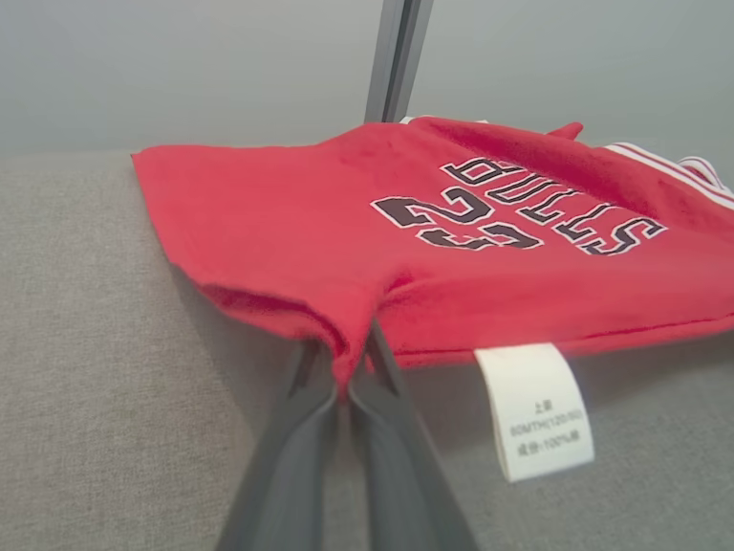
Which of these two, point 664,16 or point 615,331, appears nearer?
point 615,331

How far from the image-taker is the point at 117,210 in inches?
11.35

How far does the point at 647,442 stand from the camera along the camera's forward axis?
0.215 m

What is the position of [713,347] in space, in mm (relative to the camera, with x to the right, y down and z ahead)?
(198, 41, 268)

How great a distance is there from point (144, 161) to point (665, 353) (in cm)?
35.0

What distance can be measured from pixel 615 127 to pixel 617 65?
11.9cm

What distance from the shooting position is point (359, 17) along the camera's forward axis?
59.5 cm

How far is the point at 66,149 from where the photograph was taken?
59.1 cm

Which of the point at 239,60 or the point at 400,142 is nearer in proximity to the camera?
the point at 400,142

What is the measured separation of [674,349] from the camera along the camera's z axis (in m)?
0.259

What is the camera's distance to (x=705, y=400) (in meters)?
0.238

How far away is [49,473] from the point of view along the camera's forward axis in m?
0.165

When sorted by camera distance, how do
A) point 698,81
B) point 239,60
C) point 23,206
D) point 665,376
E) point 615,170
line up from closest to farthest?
1. point 665,376
2. point 23,206
3. point 615,170
4. point 239,60
5. point 698,81

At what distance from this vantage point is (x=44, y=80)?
53.3cm

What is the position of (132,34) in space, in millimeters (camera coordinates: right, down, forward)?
(-270, -277, 529)

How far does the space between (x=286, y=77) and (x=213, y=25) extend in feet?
0.346

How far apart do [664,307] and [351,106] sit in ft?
1.890

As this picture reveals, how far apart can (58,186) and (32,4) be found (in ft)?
1.067

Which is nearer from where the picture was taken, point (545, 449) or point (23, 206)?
point (545, 449)

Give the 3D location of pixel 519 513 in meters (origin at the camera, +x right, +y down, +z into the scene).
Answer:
(0.060, 0.094, 0.183)

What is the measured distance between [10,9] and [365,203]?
1.566ft

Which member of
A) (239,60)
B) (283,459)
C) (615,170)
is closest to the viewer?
(283,459)

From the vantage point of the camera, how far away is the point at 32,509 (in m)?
0.156
